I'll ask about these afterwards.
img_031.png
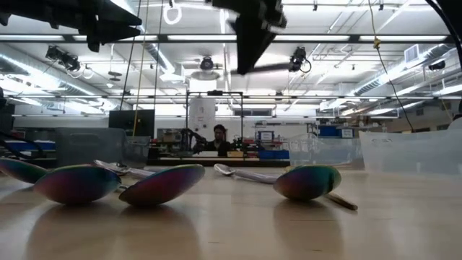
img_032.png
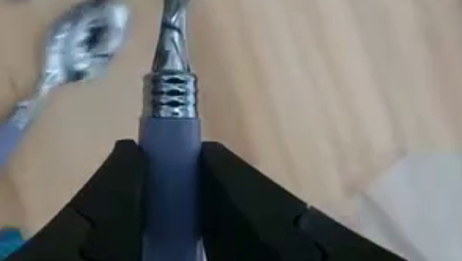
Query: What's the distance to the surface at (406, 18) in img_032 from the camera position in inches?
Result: 15.7in
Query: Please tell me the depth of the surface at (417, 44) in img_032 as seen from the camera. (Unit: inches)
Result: 16.0in
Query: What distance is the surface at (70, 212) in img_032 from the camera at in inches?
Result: 2.8in
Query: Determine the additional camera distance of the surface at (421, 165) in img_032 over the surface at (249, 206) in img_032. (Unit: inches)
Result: 13.1in
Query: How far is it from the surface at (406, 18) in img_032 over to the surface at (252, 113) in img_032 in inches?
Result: 6.1in
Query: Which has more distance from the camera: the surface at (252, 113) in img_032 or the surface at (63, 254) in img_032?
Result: the surface at (252, 113) in img_032
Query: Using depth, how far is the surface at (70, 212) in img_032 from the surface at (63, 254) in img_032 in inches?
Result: 0.5in
